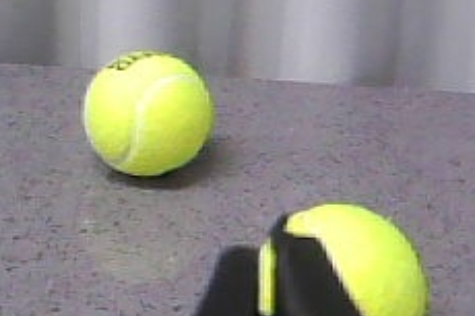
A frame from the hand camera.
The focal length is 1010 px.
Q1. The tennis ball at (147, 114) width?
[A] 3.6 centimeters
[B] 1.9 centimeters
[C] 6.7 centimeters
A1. C

